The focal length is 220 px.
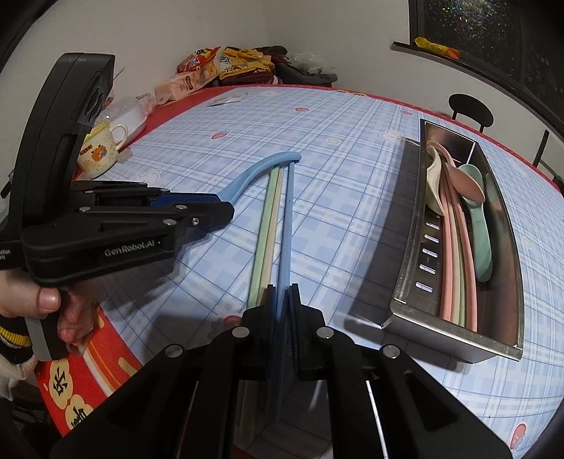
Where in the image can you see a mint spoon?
(481, 226)

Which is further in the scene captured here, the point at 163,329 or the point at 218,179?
the point at 218,179

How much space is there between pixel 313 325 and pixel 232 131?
0.311 m

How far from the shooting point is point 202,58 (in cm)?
57.5

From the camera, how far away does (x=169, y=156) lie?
0.281 meters

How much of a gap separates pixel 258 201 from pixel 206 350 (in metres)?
0.143

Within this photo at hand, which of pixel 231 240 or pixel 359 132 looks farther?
pixel 359 132

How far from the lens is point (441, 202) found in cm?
16.6

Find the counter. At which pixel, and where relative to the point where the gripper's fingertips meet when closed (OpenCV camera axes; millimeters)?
(352, 148), offset (87, -142, 112)

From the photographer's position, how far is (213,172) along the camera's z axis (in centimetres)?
23.2

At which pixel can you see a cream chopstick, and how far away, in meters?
(273, 226), 0.169 meters

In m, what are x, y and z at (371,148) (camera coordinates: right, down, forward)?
(0.114, -0.108, 0.240)

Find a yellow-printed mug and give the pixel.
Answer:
(100, 151)

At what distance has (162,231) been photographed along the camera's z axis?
0.092 metres

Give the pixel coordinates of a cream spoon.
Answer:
[434, 186]

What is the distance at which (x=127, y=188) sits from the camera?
132 millimetres

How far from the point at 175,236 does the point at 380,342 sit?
127 millimetres

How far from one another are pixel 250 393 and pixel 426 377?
89mm

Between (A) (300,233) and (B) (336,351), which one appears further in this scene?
(A) (300,233)

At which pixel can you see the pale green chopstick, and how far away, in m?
(262, 240), 0.160 m

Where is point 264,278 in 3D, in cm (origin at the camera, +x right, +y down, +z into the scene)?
(-1.1, 2.8, 14.1)

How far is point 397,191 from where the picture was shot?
0.610 feet

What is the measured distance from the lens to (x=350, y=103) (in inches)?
14.66
